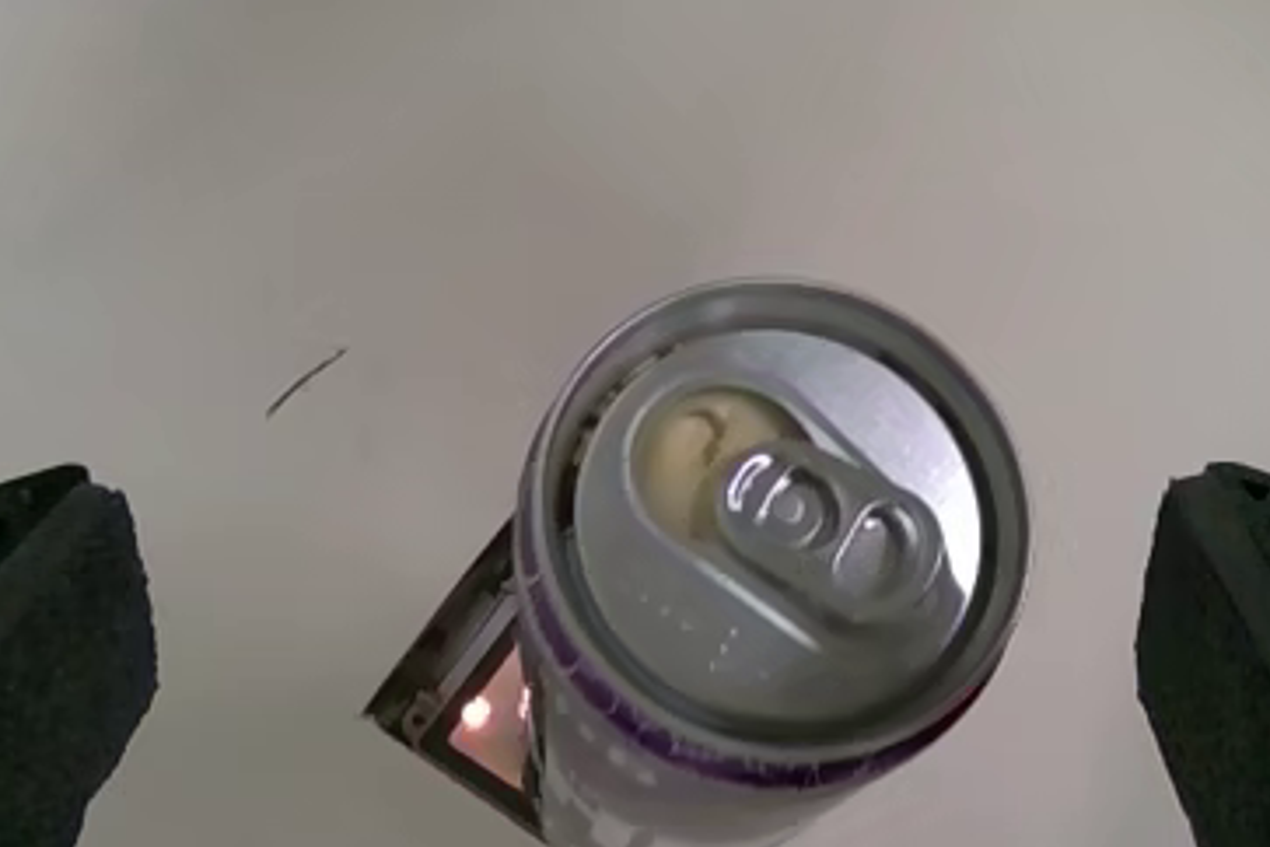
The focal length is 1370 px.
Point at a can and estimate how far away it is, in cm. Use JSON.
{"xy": [767, 502], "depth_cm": 15.0}
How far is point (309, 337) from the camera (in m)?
0.308
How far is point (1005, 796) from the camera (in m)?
0.288
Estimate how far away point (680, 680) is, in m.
0.144
